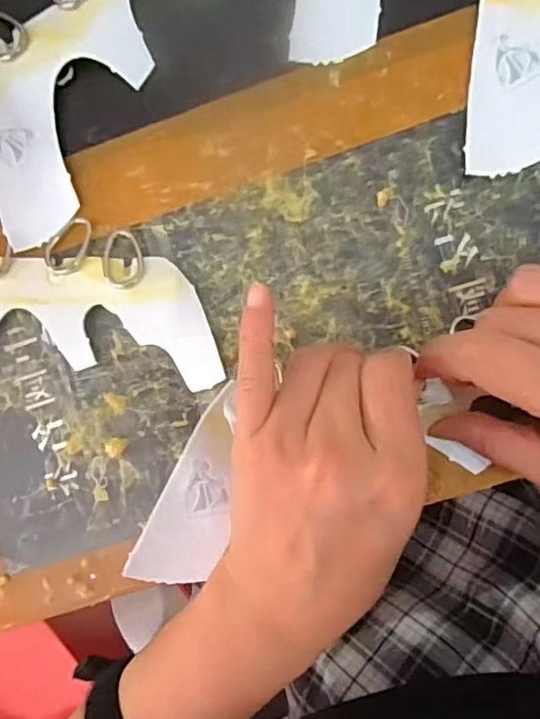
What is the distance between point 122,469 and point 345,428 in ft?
0.414

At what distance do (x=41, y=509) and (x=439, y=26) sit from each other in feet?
0.957

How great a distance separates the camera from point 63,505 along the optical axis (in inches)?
11.45

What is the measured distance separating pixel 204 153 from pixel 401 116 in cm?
9.2

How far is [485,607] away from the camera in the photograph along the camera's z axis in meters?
0.339

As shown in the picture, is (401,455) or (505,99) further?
(505,99)

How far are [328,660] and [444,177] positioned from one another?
272 millimetres

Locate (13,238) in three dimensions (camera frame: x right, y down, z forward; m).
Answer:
(-0.124, -0.056, 0.302)

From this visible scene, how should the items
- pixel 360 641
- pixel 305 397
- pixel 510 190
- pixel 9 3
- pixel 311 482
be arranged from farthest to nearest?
1. pixel 360 641
2. pixel 9 3
3. pixel 510 190
4. pixel 305 397
5. pixel 311 482

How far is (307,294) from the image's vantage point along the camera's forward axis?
29.0 cm

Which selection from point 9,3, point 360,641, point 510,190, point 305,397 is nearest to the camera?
point 305,397

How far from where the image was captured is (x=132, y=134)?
1.003ft

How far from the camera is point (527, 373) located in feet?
0.707

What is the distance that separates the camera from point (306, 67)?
298 mm

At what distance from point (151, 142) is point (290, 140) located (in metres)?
0.066

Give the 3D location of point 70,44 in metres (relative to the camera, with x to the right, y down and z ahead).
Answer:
(-0.095, -0.145, 0.308)

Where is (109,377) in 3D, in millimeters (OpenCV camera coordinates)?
(-78, 11, 295)

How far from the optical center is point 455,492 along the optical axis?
27.7 cm

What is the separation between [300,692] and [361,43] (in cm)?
34.6

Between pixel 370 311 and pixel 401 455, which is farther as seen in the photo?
pixel 370 311

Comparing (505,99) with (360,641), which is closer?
(505,99)

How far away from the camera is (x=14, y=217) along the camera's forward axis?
0.302 metres

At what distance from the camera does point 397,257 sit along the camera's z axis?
28.8 cm
